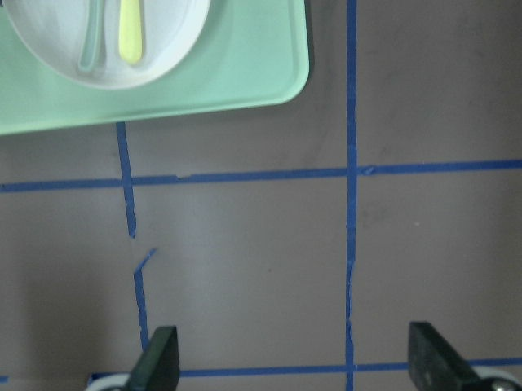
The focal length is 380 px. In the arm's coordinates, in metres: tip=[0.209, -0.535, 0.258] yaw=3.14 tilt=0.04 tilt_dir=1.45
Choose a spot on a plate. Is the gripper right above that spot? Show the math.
Plate: pixel (51, 26)
Where the gripper would land: (276, 216)
Offset right in the picture ~ -0.217 m
Offset up in the picture ~ 0.199 m
Picture right, in the arm's axes = (cos(yaw), sin(yaw)) = (cos(3.14), sin(3.14)) = (-1.000, 0.002)
Picture up, in the arm's axes = (-sin(yaw), cos(yaw)) = (-0.002, -1.000)
Move = offset right * picture right + offset up * picture up = -0.217 * (-1.000, 0.002) + 0.199 * (-0.002, -1.000) = (0.217, -0.199) m
New position = tip + move = (0.209, -0.535) + (0.217, -0.199) = (0.426, -0.734) m
Distance to move = sqrt(0.217**2 + (-0.199)**2) = 0.294 m
Lined up (within 0.02 m)? 0.294 >= 0.02, so no
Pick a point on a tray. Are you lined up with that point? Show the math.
Tray: pixel (247, 61)
Where the gripper would land: (276, 216)
Offset right in the picture ~ -0.026 m
Offset up in the picture ~ 0.162 m
Picture right, in the arm's axes = (cos(yaw), sin(yaw)) = (cos(3.14), sin(3.14)) = (-1.000, 0.002)
Picture up, in the arm's axes = (-sin(yaw), cos(yaw)) = (-0.002, -1.000)
Move = offset right * picture right + offset up * picture up = -0.026 * (-1.000, 0.002) + 0.162 * (-0.002, -1.000) = (0.026, -0.162) m
New position = tip + move = (0.209, -0.535) + (0.026, -0.162) = (0.235, -0.697) m
Distance to move = sqrt(0.026**2 + (-0.162)**2) = 0.164 m
Lined up (within 0.02 m)? 0.164 >= 0.02, so no
